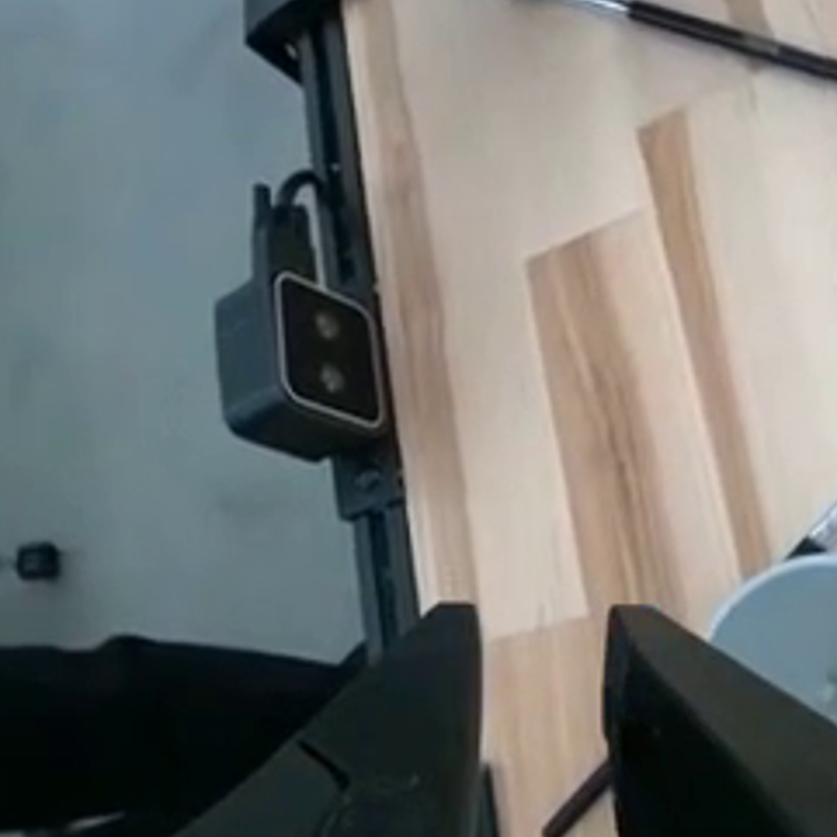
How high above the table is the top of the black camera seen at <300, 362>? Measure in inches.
2.1 in
